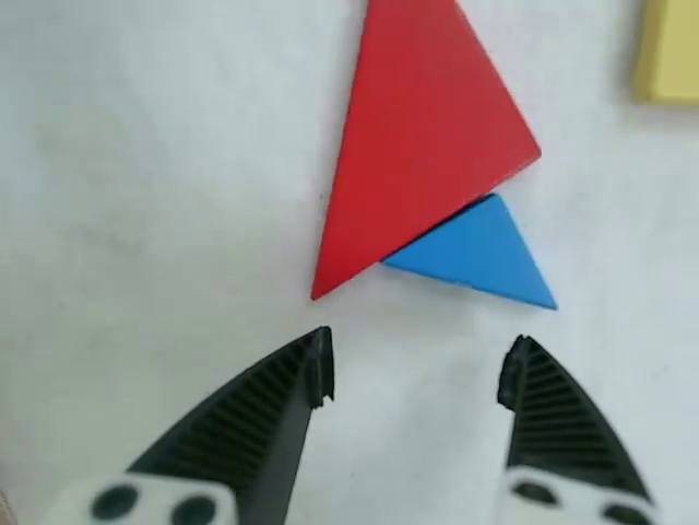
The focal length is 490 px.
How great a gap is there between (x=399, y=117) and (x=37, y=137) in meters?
0.101

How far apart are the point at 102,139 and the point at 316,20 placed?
6.8cm

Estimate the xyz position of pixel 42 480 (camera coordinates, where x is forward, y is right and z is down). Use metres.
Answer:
(0.168, -0.109, 0.074)

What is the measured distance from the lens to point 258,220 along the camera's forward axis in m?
0.145

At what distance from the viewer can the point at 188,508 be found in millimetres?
74

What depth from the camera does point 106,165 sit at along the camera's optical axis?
0.140 m

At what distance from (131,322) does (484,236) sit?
0.110 m

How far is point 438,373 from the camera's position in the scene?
0.527ft

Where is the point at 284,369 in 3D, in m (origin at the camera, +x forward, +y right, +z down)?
(0.108, -0.017, 0.023)

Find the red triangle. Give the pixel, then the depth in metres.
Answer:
(422, 132), 0.138 metres

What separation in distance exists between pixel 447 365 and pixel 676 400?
0.080m

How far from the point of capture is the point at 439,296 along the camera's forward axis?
152 millimetres

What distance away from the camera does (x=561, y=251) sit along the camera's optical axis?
15.2 cm

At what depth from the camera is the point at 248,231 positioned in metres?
0.146

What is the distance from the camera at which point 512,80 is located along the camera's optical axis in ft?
0.456
